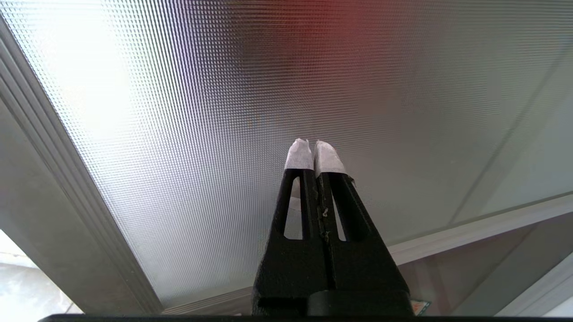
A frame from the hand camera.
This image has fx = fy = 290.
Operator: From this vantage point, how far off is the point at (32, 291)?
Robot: 112.1cm.
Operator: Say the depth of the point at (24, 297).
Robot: 110.6cm.
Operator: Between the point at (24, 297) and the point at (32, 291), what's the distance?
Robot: 2.6cm.
